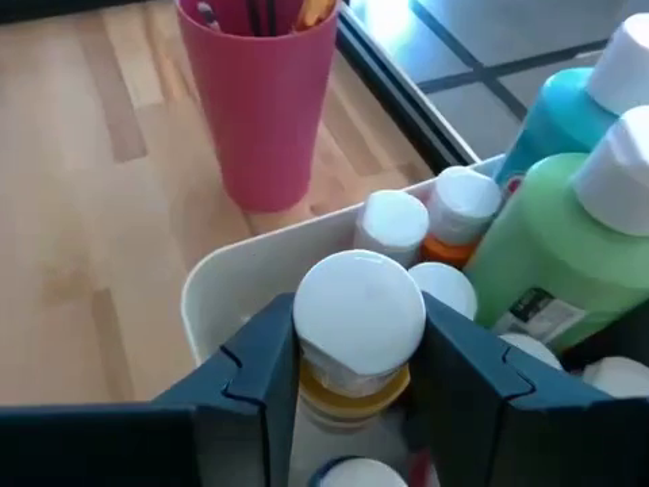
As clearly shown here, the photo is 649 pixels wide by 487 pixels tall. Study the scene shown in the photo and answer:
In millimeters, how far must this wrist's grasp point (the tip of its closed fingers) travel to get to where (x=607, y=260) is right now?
69

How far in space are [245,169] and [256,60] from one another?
0.265 ft

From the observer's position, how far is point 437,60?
185.6 cm

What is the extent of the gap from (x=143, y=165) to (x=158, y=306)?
0.112 metres

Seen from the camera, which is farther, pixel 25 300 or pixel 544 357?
pixel 25 300

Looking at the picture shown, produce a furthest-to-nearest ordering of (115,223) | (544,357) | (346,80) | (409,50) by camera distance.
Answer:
(409,50)
(346,80)
(115,223)
(544,357)

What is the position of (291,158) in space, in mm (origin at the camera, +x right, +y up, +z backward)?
(-19, 49, -258)

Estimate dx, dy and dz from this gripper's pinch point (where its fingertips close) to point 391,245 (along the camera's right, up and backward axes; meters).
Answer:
(0.015, 0.017, -0.054)

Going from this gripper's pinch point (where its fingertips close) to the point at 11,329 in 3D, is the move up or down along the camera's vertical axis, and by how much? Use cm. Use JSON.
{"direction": "down", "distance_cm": 2.9}

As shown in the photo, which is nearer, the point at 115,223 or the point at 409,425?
the point at 409,425

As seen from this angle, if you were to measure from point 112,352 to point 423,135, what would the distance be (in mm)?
248

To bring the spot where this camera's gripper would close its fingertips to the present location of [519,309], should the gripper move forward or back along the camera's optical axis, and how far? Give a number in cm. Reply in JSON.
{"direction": "forward", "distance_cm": 3.5}

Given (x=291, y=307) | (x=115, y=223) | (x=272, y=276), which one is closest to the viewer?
(x=291, y=307)

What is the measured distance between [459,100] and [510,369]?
1.812 m

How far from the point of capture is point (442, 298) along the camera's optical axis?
0.150m

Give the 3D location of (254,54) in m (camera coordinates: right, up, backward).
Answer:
(-0.030, 0.081, -0.188)

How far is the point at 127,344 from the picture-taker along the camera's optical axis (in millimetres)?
238

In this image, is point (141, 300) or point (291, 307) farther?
point (141, 300)

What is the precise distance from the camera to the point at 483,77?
180.7 cm

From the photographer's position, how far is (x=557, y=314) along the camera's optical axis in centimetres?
13.5

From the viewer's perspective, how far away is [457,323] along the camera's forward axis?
88 millimetres

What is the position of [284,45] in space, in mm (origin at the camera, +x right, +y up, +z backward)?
(-17, 85, -187)

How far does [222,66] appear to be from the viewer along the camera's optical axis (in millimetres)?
196

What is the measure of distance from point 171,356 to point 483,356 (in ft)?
0.657

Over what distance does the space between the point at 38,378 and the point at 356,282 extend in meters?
0.212

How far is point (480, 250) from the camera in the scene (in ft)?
0.525

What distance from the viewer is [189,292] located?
0.169 meters
